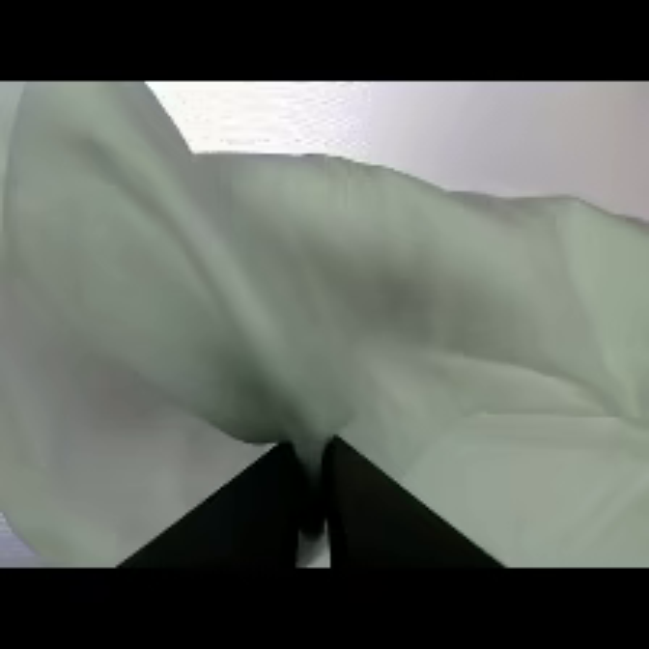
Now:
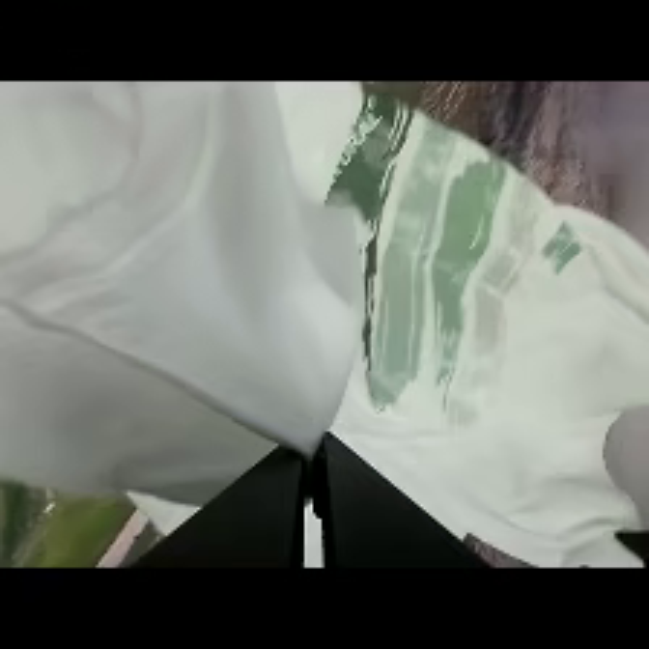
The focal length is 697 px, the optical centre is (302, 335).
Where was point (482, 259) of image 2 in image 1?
out of view
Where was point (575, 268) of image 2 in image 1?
out of view
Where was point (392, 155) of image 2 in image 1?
out of view
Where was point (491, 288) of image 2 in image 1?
out of view
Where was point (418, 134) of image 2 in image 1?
out of view
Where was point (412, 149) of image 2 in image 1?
out of view
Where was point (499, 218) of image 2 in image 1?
out of view
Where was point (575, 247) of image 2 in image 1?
out of view
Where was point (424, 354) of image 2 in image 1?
out of view
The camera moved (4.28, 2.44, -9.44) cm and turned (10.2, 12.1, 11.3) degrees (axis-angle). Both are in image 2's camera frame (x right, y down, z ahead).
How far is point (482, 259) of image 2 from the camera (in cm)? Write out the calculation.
Same point in image 1: out of view, so can't triangulate
Depth ≈ 45.1 cm
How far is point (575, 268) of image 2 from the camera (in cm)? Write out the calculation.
Same point in image 1: out of view, so can't triangulate
Depth ≈ 50.2 cm
